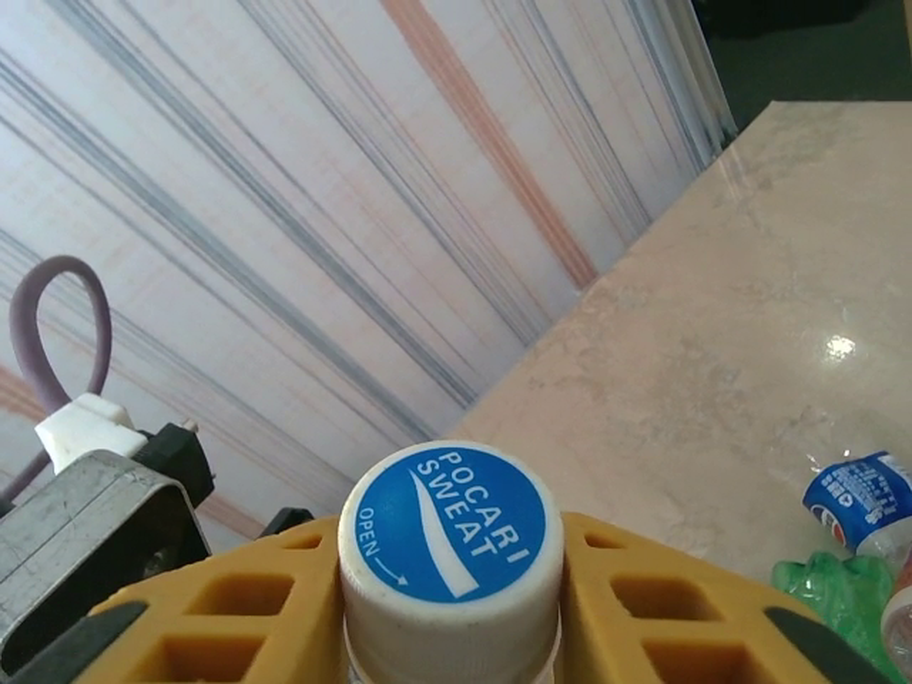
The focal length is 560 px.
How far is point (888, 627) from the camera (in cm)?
23.9
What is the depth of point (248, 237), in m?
0.553
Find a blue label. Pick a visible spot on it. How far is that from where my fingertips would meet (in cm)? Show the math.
Where the fingertips would meet: at (456, 541), depth ~ 9.4 cm
Blue label: at (451, 519), depth ~ 7.8 cm
Forward = object depth - fingertip depth = 7.8 - 9.4 = -1.6 cm
Right of the fingertips ~ -0.1 cm
Down from the fingertips ~ -0.9 cm
Straight-line distance = sqrt(forward**2 + right**2 + down**2) = sqrt((-1.6)**2 + (-0.1)**2 + (-0.9)**2) = 1.8 cm
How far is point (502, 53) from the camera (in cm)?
58.9
